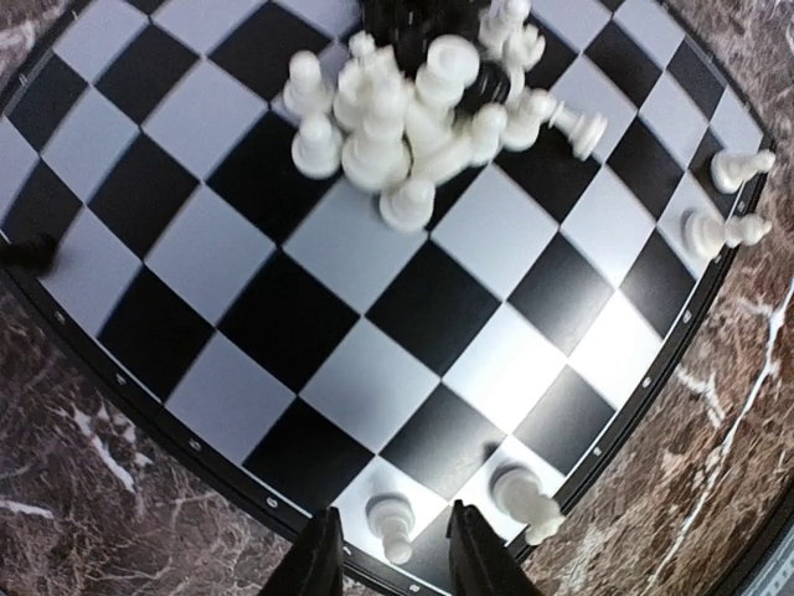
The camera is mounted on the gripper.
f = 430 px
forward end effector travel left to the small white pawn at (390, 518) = 0.026 m
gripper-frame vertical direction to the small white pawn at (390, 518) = down
